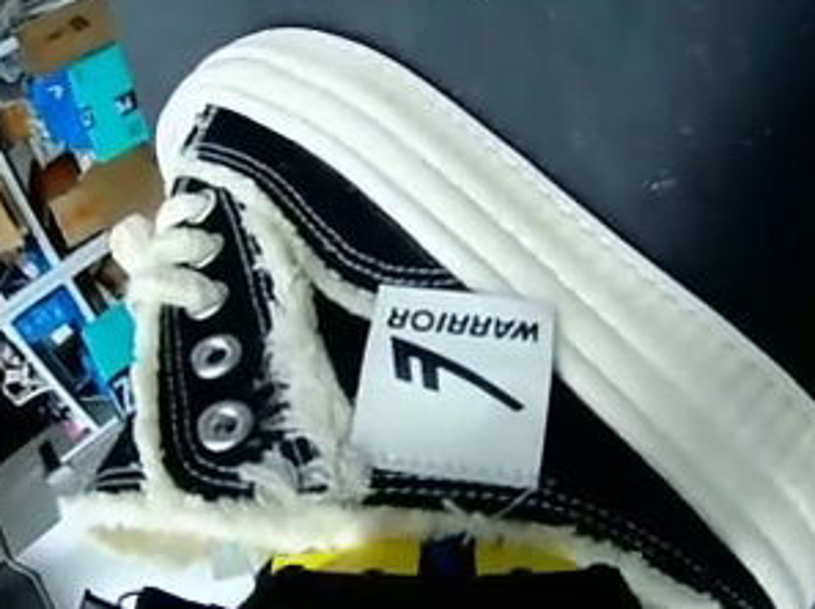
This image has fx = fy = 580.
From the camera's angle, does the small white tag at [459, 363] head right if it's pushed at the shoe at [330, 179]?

No

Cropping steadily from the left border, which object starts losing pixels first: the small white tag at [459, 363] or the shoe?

The shoe

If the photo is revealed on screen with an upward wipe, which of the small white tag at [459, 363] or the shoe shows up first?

The small white tag

